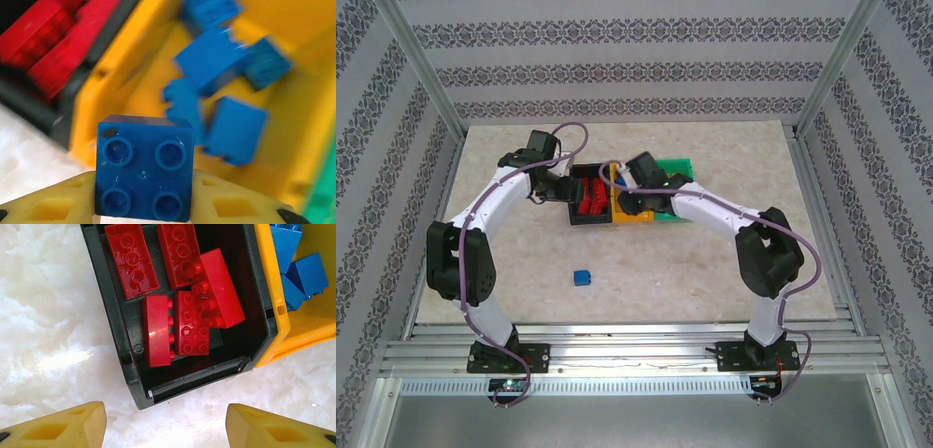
[request] Determine the vertical component, in the gripper camera image, of the blue legos seen at column 212, row 59's offset from the gripper's pointing line.
[reply] Up 2.1 centimetres.
[request] What is the lateral distance, with direction, from the gripper tips to the blue legos seen at column 212, row 59?
[reply] Right 5.0 centimetres.
[request] How much farther forward along the approach axis is the blue legos seen at column 212, row 59 than the fingertips?
[reply] Around 8.9 centimetres.
